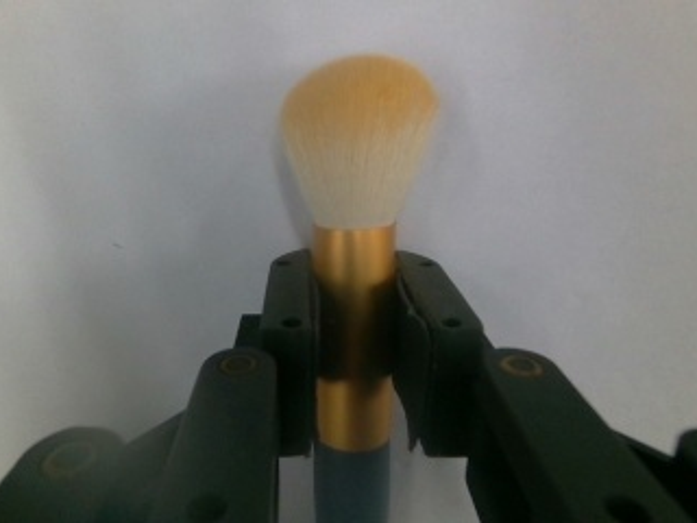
Operator: is the spot at <11, 94> further away than 200 mm from cam
Reply YES or NO.
Robot: NO.
Operator: How far is the spot at <456, 232> from where the picture was taken? Reply in plain English.
Robot: Approximately 109 mm.
Operator: How far back from the lens is the spot at <526, 66>? Reply in plain English.
Robot: About 104 mm.
Operator: what depth is the spot at <147, 105> at
Reply in plain English.
Robot: Maybe 100 mm.
Operator: If I'm looking through this camera, how far away is the spot at <131, 155>? Reply in plain English.
Robot: Maybe 101 mm.
Operator: How far does the camera sit from the spot at <687, 236>? Reply in plain English.
Robot: It's 112 mm away.
Operator: What's the camera's distance to the spot at <667, 321>? Reply in plain English.
Robot: Somewhere near 116 mm.
Operator: Please determine how far apart the spot at <11, 94> and the spot at <687, 236> are. Reply in plain English.
Robot: It's about 153 mm.
